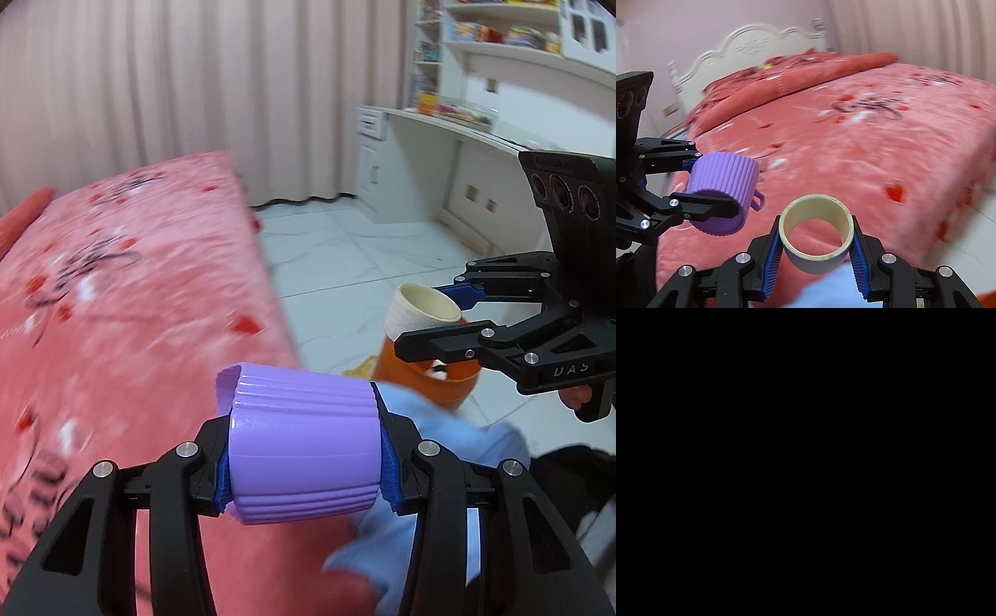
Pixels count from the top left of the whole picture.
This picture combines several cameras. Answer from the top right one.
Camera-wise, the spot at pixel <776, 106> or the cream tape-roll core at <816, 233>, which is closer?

cream tape-roll core at <816, 233>

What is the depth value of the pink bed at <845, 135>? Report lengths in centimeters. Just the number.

52.3

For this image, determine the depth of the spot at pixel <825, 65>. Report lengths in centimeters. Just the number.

121.8

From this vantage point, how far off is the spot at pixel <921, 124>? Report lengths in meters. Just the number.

0.487

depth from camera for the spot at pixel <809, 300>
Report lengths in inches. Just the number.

7.7

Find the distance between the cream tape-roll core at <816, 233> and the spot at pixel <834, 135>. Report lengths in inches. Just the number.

12.3

